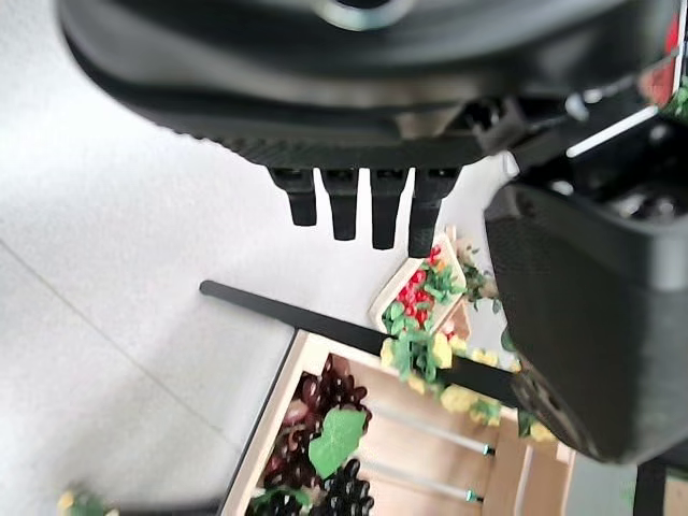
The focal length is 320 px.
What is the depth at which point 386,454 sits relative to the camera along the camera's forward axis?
1.442 ft

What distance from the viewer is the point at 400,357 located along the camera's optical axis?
0.326 meters

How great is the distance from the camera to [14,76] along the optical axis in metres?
0.428

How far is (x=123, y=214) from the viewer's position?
0.542m

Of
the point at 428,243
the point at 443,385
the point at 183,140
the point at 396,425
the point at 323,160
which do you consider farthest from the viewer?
the point at 183,140

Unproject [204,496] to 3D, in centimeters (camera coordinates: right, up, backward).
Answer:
(-34.2, -49.4, -69.9)

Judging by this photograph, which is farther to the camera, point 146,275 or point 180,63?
point 146,275

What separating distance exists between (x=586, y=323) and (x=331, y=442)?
346 mm

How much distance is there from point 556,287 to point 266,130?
65 millimetres

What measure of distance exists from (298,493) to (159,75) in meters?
0.425

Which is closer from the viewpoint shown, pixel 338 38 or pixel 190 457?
pixel 338 38

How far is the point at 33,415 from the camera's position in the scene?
18.94 inches

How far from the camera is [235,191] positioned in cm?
68.1

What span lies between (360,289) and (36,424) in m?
0.745

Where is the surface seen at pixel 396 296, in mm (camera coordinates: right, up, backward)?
(109, -93, -1066)

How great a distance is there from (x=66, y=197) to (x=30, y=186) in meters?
0.041

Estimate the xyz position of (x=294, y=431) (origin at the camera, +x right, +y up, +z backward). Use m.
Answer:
(-0.073, -0.172, -0.341)

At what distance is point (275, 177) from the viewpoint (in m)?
0.114

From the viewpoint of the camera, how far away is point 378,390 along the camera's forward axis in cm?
43.6

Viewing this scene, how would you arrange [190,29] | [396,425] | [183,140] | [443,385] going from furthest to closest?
[183,140]
[396,425]
[443,385]
[190,29]

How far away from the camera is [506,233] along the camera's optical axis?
7.5cm

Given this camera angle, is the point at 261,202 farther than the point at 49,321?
Yes

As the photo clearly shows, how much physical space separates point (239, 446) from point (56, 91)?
29.27 inches
